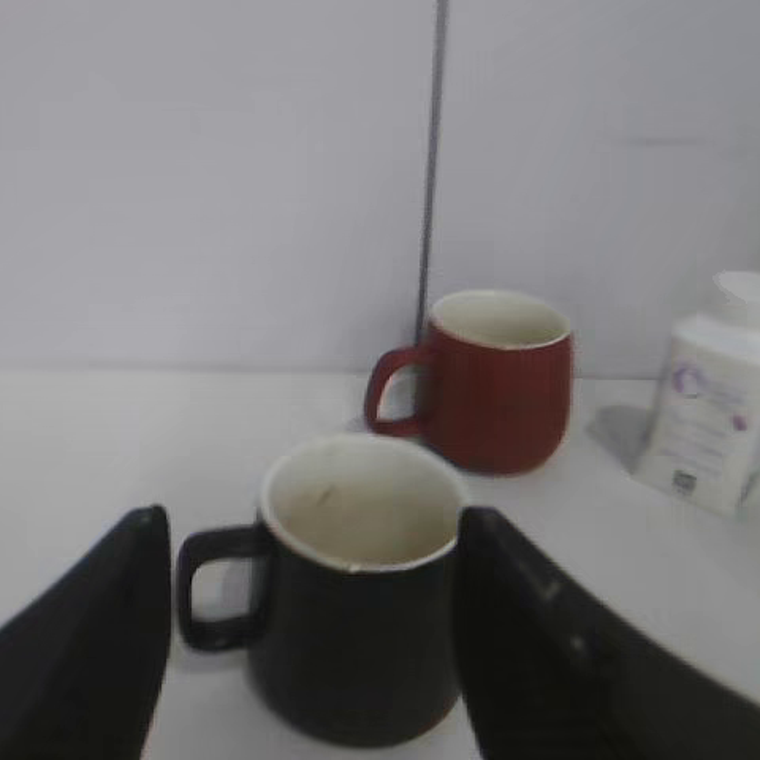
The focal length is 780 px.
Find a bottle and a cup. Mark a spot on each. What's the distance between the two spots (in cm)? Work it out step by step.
Bottle: at (732, 355), depth ≈ 39.0 cm
Cup: at (493, 355), depth ≈ 41.3 cm
Offset in the image plane ≈ 11.2 cm
Depth offset = 41.3 - 39.0 = 2.3 cm
Straight-line distance = sqrt(offset in the image plane^2 + depth offset^2) = sqrt(11.2^2 + 2.3^2) = 11.4 cm
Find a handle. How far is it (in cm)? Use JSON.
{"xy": [244, 542], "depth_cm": 28.4}
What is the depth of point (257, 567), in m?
0.290
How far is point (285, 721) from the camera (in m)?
0.298
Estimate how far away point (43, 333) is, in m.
0.544
